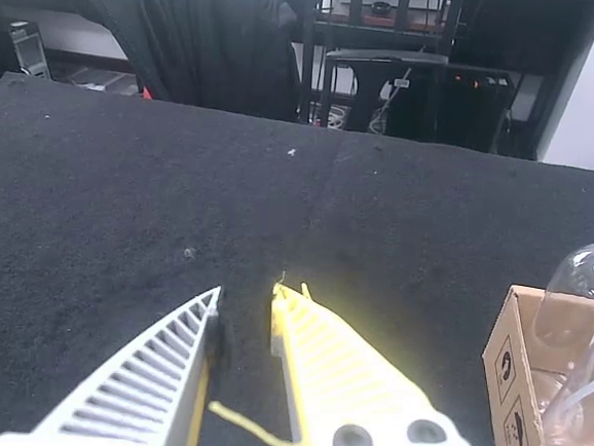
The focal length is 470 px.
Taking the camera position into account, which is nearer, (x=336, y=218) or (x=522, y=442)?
(x=522, y=442)

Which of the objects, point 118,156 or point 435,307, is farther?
point 118,156

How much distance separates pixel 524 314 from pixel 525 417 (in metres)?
0.056

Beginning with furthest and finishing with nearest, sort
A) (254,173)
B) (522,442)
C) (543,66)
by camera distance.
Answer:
1. (543,66)
2. (254,173)
3. (522,442)

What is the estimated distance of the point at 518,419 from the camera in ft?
0.698

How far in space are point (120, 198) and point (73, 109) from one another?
18.4cm

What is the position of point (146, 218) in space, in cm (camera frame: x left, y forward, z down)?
(11.8, 36.1, -0.4)

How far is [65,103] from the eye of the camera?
507mm

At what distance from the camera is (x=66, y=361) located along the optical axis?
0.260 metres

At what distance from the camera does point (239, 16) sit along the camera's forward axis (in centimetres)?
86.0

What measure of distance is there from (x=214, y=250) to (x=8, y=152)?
24.3 cm

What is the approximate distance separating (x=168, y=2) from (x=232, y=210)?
0.567 meters

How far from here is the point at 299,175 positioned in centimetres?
41.4

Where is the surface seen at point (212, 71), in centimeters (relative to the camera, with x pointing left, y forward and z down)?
(16.2, 88.2, -29.0)

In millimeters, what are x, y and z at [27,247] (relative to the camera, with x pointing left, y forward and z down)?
(194, 330, 17)

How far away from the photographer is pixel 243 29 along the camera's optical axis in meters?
0.872

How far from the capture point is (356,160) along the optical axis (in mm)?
436

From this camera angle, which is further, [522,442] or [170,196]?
[170,196]

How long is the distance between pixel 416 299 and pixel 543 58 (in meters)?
1.517

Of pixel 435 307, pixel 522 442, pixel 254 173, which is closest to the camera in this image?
pixel 522 442

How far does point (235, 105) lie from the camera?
0.954 m

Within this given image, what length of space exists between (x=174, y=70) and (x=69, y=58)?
5.091ft

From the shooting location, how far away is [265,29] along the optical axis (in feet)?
2.953
